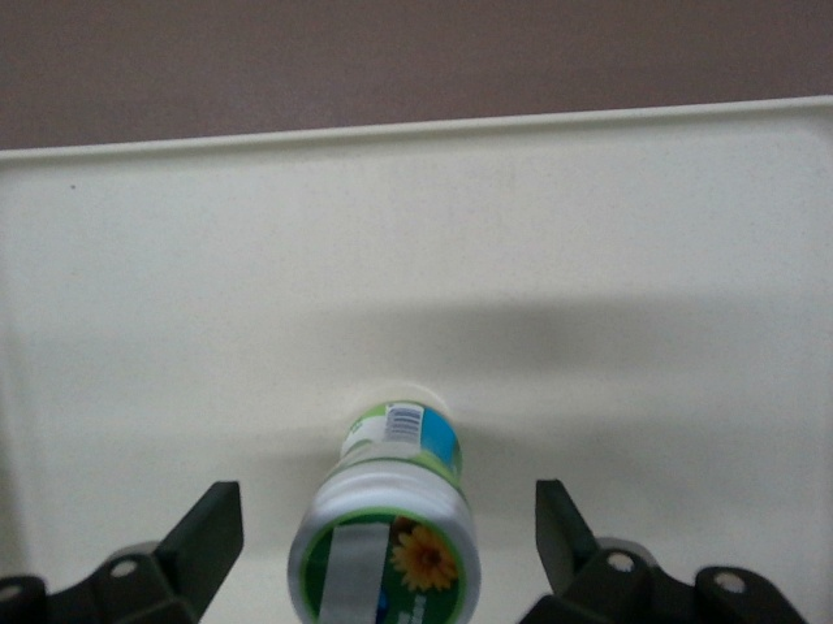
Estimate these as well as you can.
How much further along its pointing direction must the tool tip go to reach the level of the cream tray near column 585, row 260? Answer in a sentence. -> Depth-wise, along the approach, the cream tray lies in front of the fingers by 6.1 centimetres.
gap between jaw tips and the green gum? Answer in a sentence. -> The straight-line distance between the gripper tips and the green gum is 2.0 centimetres.
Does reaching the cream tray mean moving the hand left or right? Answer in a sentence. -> Measured against the claw, the cream tray lies right.
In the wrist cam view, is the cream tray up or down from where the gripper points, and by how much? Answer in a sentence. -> In the end effector frame, the vertical misalignment between the approach axis and the cream tray is 6.8 centimetres up.
